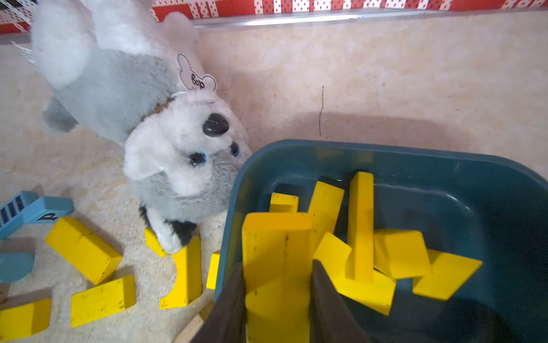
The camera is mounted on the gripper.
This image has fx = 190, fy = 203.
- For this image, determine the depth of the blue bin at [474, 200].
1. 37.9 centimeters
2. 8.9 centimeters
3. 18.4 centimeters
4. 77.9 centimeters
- 3
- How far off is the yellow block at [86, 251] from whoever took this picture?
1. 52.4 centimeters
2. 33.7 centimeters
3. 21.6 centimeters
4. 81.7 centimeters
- 3
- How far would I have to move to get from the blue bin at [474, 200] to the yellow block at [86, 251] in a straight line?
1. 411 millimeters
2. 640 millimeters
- 1
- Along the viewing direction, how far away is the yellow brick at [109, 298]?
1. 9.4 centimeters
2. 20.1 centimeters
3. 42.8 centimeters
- 2
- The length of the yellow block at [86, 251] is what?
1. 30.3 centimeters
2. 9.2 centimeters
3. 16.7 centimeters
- 2
